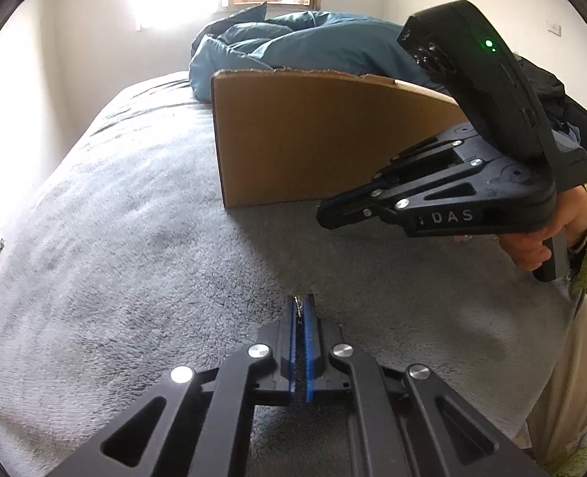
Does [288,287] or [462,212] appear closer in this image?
[462,212]

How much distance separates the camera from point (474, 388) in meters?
0.090

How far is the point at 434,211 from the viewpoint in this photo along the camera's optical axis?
90 millimetres

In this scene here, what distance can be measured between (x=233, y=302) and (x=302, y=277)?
0.148 ft

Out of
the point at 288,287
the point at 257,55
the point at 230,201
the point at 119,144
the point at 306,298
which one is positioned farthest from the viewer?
the point at 257,55

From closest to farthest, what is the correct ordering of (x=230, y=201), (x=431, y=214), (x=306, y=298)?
1. (x=431, y=214)
2. (x=306, y=298)
3. (x=230, y=201)

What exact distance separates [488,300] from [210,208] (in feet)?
0.774

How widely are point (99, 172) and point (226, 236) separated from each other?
270 mm

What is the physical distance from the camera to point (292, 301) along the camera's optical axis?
113 mm

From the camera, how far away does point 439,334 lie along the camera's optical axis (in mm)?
119

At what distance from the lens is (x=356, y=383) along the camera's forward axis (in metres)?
0.062

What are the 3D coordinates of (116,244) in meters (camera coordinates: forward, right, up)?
(0.164, -0.145, -0.004)

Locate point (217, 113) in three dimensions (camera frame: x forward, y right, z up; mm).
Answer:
(152, -54, 88)

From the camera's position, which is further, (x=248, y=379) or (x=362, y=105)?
(x=362, y=105)

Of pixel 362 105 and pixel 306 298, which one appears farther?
pixel 362 105

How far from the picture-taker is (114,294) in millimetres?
129

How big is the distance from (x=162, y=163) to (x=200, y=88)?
0.441 meters

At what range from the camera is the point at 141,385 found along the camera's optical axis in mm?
89

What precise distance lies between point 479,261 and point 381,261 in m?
0.096

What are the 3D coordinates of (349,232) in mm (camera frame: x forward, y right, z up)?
(185, 43, 4)

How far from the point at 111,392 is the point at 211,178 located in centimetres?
21.4

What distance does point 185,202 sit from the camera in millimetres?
208

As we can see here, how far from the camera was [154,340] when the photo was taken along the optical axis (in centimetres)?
11.0
